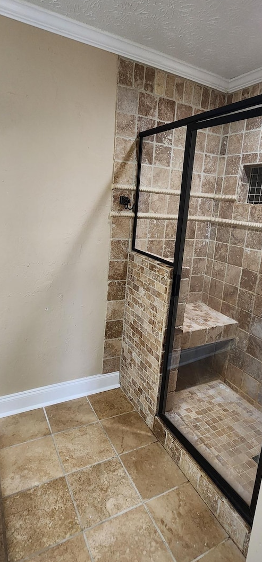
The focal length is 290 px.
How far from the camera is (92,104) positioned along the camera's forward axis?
179 centimetres

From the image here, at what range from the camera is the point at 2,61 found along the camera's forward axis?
5.04ft

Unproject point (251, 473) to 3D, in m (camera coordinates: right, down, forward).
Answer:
(0.54, 0.86, 1.35)

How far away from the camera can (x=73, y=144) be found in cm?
180

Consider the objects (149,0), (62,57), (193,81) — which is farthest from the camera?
(193,81)

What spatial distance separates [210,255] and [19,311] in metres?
1.45

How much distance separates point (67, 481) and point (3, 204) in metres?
1.54

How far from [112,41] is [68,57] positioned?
0.29 meters

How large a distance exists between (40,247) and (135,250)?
2.14 ft

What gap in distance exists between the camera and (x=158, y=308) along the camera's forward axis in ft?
6.07

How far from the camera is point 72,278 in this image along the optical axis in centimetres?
204

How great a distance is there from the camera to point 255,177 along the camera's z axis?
209cm

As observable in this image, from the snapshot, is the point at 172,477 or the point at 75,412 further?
the point at 75,412

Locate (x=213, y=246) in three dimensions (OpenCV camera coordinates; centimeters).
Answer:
(66, -29, 230)

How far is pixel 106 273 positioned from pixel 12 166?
905 millimetres

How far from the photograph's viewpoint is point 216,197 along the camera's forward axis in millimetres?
2255

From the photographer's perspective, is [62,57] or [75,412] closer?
[62,57]

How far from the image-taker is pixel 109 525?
4.67 ft

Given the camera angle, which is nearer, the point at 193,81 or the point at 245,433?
the point at 245,433

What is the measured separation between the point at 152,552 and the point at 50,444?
2.60 ft

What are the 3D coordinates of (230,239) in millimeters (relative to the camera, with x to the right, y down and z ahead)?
(773, -330, 2217)

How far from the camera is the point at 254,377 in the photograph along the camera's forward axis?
1.99m

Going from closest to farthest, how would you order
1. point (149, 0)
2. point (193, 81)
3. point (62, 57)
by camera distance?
point (149, 0), point (62, 57), point (193, 81)
